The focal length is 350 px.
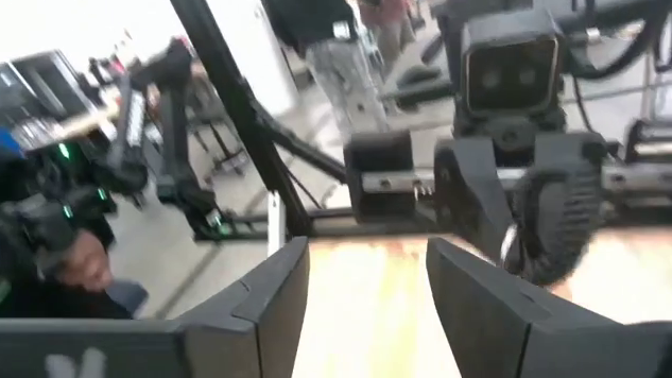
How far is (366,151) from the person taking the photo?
8.49 inches

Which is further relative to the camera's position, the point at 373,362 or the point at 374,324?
the point at 374,324

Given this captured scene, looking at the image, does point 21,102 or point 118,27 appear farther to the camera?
point 118,27

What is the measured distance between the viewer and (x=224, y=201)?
2.974m

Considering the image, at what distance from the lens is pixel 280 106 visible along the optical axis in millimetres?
4413

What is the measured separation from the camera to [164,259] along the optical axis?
96.83 inches

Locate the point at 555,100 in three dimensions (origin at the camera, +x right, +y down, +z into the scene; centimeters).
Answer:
(12.3, -4.9, 19.1)

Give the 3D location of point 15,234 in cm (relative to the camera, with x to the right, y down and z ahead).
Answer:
(-40.9, 5.8, 43.5)

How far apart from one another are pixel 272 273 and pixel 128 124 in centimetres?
59.8

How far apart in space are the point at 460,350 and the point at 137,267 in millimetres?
2887

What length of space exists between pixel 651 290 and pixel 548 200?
1.089 feet

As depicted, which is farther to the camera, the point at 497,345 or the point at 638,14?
the point at 638,14

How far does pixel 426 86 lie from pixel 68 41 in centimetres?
455.0

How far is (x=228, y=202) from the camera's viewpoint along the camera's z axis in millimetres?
2928

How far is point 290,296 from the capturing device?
0.261 feet

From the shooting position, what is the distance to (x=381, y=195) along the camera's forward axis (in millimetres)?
230

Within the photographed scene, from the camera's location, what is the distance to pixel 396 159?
0.218 metres

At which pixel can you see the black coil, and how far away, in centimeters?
(555,226), 12.5 centimeters
